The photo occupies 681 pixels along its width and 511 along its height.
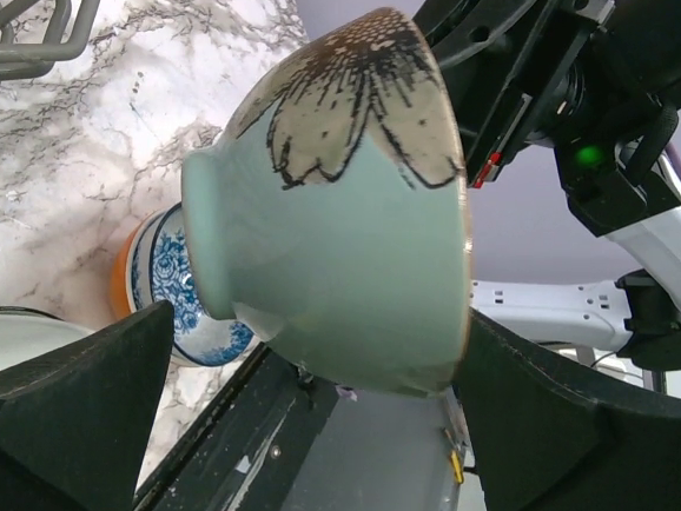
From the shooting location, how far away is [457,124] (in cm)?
21.8

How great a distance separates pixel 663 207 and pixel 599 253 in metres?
0.46

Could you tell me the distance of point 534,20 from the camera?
196 mm

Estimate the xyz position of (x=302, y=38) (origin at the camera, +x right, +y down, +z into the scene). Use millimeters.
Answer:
(-57, -323, 681)

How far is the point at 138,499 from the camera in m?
0.33

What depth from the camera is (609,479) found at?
64 mm

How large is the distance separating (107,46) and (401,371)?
14.98 inches

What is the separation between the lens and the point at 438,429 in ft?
2.90

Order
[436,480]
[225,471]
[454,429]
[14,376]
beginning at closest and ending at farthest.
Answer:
[14,376]
[225,471]
[436,480]
[454,429]

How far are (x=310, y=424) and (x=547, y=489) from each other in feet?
1.54

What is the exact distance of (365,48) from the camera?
0.11 m

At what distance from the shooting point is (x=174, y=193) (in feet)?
1.33

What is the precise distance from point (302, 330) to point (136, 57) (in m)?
0.37

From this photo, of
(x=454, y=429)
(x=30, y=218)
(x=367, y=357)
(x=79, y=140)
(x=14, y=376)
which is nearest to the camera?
(x=14, y=376)

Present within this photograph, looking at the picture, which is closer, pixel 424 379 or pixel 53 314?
pixel 424 379

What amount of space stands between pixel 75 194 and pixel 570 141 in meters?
0.34

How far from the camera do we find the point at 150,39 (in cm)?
40.9

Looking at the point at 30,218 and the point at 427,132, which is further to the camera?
the point at 30,218

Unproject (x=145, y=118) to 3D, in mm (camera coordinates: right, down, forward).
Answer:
(-167, -117, 389)

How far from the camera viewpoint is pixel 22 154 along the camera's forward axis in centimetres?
29.3

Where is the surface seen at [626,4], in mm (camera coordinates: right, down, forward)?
(148, -130, 240)

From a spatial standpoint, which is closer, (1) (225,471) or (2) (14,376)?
(2) (14,376)

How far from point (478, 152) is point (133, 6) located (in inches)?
13.81
